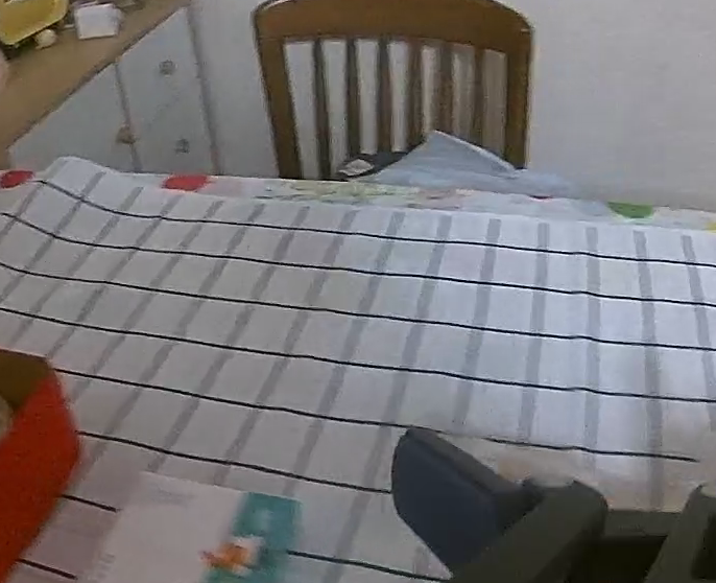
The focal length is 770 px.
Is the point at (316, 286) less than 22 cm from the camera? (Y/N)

N

